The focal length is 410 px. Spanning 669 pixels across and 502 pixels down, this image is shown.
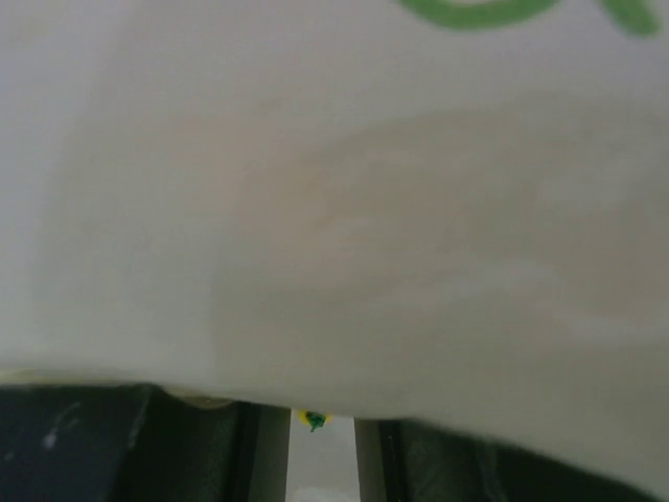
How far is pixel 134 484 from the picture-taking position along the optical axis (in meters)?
0.032

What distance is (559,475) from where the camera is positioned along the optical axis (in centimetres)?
3.0

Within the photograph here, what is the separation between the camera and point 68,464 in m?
0.030

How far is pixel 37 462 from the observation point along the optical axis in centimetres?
3.0

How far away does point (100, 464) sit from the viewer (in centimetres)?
3.0

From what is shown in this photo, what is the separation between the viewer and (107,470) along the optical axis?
3.0cm

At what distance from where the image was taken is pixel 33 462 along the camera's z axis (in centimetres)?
3.0
